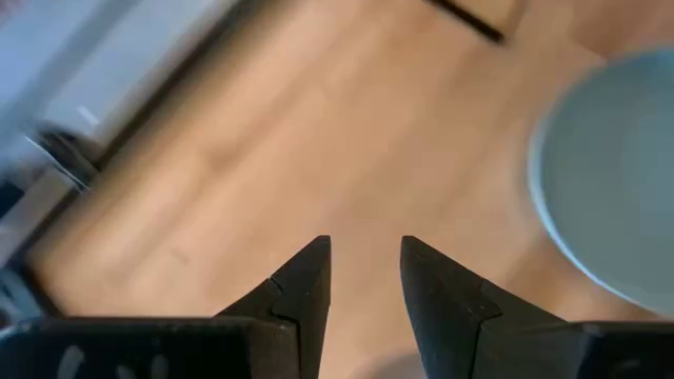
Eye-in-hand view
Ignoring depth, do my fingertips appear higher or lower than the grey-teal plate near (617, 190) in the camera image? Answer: Lower.
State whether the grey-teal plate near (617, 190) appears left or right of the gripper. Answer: Right.
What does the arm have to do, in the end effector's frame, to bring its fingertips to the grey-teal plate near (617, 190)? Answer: Right: 193 mm, down: 27 mm, forward: 137 mm.
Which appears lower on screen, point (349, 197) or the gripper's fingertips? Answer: The gripper's fingertips.
